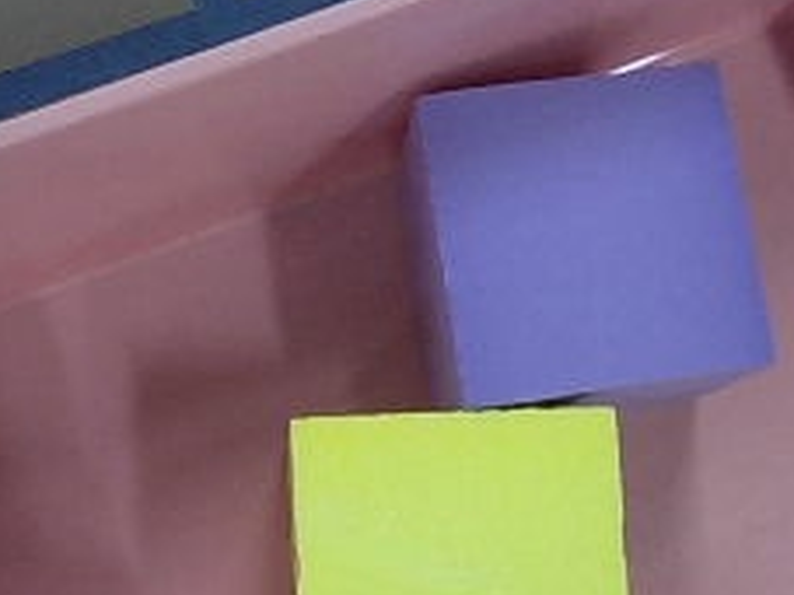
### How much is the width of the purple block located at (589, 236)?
6.3 centimeters

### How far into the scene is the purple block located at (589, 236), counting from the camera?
30.7 centimeters

